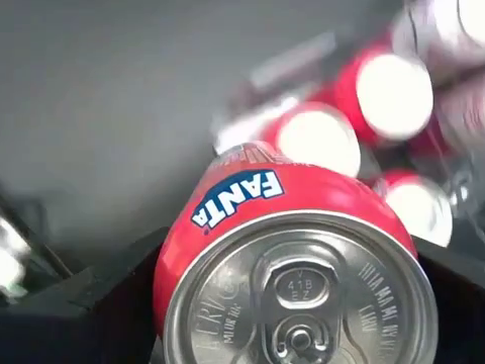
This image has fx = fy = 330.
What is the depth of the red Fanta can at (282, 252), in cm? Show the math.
Physical size ~ 5.6 cm
Endpoints: (160, 252), (416, 252)
Size in pixels = 416 - 160 = 256 px
Depth = focal length * physical size / size in pixels = 330 * 5.6 / 256 = 7.2 cm
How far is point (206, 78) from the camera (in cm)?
32.8
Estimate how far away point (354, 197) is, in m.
0.070
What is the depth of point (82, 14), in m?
0.306
